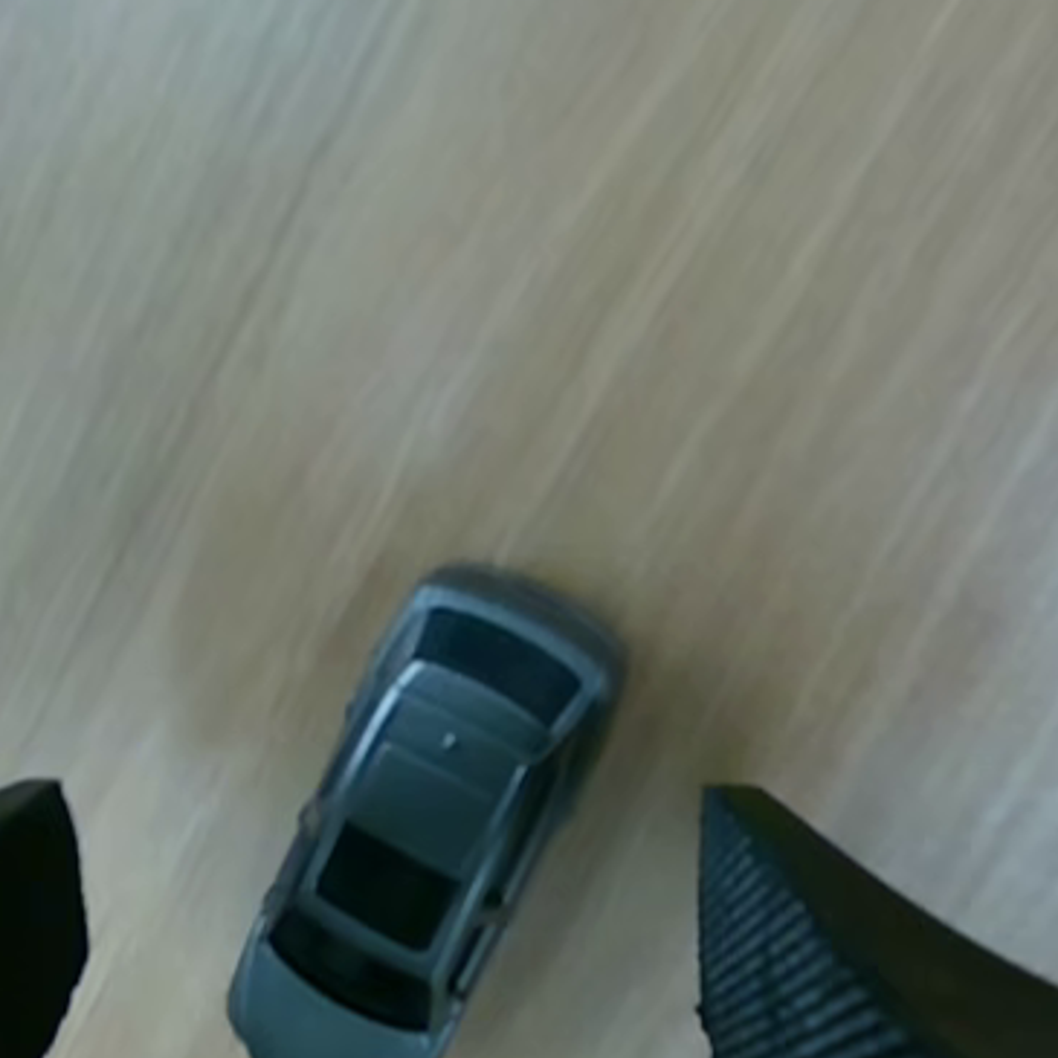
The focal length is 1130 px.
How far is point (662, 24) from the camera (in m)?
0.122
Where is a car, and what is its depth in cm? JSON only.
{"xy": [491, 685], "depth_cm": 11.8}
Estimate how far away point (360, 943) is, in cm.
12.4
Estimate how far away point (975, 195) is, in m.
0.121
